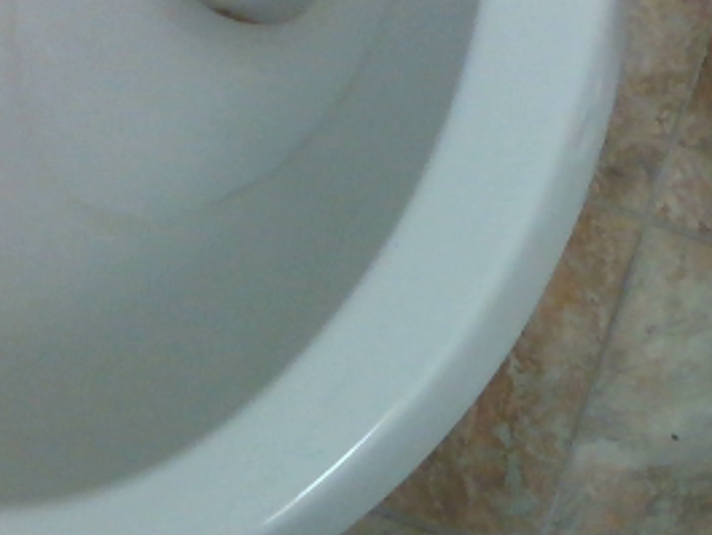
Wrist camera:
the point at (425,176) depth: 523 millimetres
camera range to the point at (366,504): 526 millimetres
the point at (294,173) to the point at (519,525) straight line: 280 millimetres
the point at (519,525) z distance from camera: 868 millimetres
